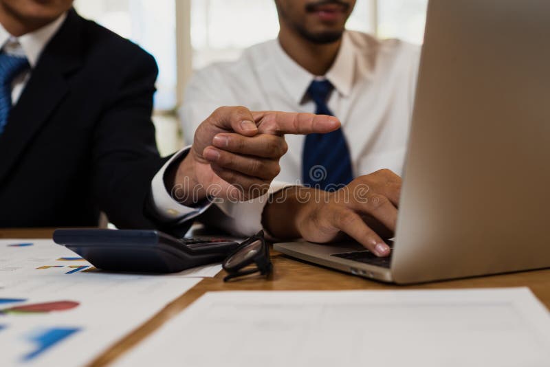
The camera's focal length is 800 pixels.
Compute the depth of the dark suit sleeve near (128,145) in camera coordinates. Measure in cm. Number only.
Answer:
124.4
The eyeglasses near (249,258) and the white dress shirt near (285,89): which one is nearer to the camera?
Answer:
eyeglasses
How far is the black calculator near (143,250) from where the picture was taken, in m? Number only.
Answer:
0.724
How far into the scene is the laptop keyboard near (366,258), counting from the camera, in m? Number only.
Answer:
0.750
